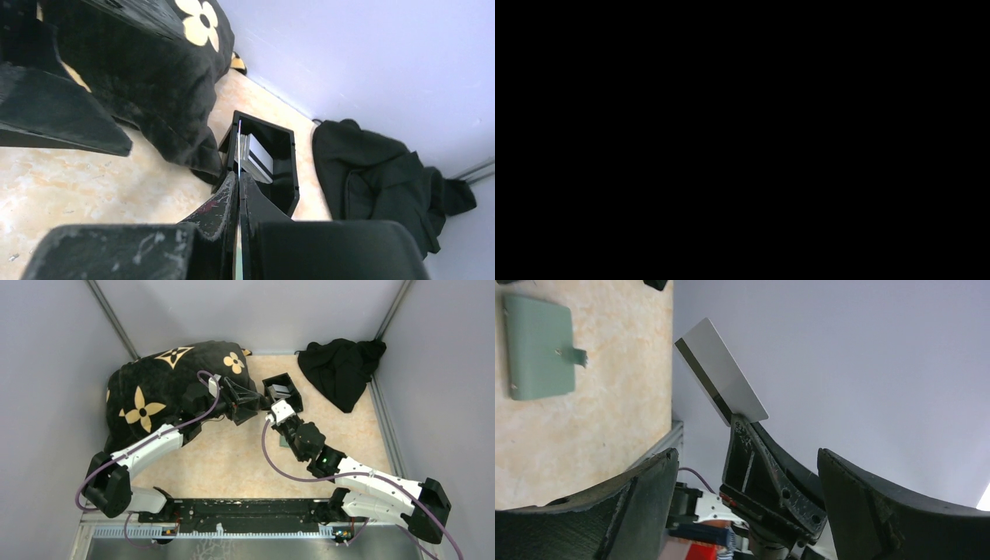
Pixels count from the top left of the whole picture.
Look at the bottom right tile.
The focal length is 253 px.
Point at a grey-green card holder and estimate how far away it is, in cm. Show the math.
Position in the image: (538, 347)
Edges: (542, 299), (550, 396)
Size in the image = √((550 - 542)² + (396 - 299)²) = 97 px
Physical size ≈ 10.6 cm
Depth = focal length × physical size / size in the image = 253 × 10.6 / 97 = 27.6 cm
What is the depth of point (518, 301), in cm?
24.8
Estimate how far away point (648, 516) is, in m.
0.103
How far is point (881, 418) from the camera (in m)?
0.703
